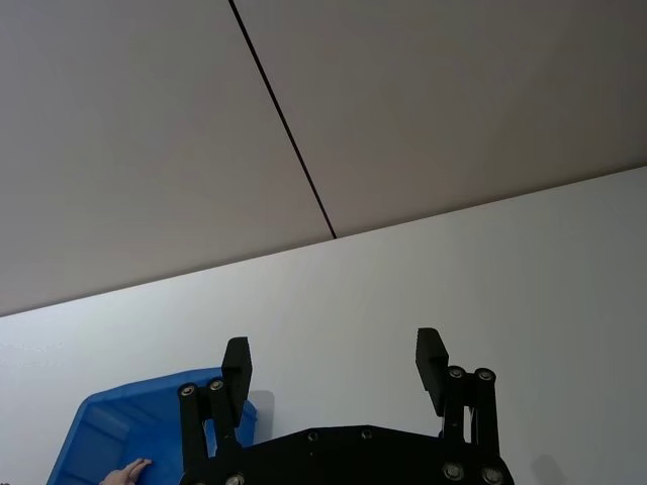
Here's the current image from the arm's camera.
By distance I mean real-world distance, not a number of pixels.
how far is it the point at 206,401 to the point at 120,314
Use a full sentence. A straight line from the point at 206,401 to the point at 120,314 would be 55.4 centimetres long.
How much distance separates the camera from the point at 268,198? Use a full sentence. The estimated depth of the point at 268,198 from the camera is 53.8 centimetres.
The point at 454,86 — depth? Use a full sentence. Seen from the camera, the point at 454,86 lies at a depth of 42.1 centimetres.
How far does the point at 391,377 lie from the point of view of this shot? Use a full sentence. Seen from the camera, the point at 391,377 lies at a depth of 40.3 centimetres.
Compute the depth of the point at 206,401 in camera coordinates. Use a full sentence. Looking through the camera, the point at 206,401 is about 14.4 centimetres away.
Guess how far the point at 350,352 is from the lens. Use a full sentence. In camera coordinates, the point at 350,352 has a depth of 43.9 centimetres.
